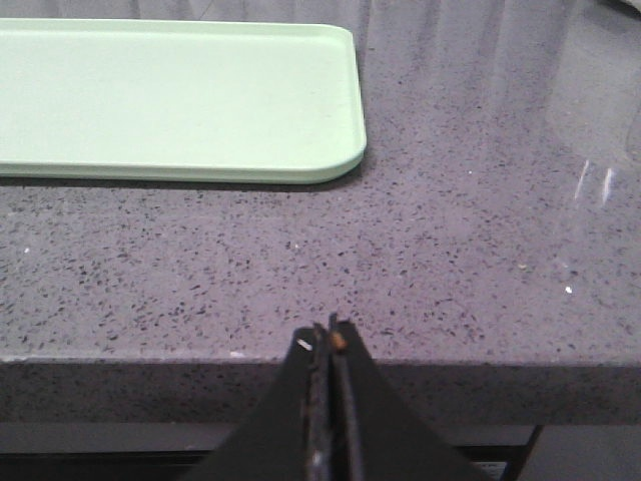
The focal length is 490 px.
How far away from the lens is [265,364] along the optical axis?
0.545 feet

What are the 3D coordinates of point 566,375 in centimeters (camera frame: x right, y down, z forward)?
(8.5, 5.0, 16.9)

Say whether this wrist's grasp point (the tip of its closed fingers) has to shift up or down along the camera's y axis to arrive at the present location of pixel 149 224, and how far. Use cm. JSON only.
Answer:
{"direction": "up", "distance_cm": 3.4}

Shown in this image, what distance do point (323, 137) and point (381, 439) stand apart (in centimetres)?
23.9

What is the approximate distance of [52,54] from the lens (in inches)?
15.41

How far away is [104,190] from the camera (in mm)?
247

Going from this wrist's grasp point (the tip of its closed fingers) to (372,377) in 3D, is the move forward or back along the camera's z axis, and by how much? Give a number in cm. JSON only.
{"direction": "back", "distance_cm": 2.9}

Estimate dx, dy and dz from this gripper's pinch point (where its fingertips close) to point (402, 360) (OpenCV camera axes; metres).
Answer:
(0.026, 0.012, 0.050)

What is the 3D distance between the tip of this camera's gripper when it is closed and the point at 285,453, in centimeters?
5.1

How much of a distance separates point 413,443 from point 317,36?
43.5cm

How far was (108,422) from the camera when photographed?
178 millimetres

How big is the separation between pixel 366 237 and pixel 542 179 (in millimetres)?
110

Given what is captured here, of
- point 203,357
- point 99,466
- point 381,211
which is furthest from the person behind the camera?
point 381,211

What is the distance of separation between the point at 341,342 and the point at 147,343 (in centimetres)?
9.5

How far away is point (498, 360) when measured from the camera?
0.168 metres

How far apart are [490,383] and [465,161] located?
0.142 m

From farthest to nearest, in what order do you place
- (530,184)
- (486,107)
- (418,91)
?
(418,91) → (486,107) → (530,184)

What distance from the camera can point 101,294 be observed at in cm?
19.0

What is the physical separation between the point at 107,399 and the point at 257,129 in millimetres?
179

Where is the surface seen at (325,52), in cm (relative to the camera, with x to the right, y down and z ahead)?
(0.7, -15.1, 42.4)

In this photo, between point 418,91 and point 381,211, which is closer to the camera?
point 381,211

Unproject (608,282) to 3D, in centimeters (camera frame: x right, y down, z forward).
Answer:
(11.6, 2.1, 19.9)

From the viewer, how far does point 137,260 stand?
8.11 inches

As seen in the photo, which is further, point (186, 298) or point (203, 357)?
point (186, 298)

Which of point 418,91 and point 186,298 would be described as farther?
point 418,91

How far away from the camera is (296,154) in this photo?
0.906ft

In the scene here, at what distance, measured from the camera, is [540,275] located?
7.95 inches
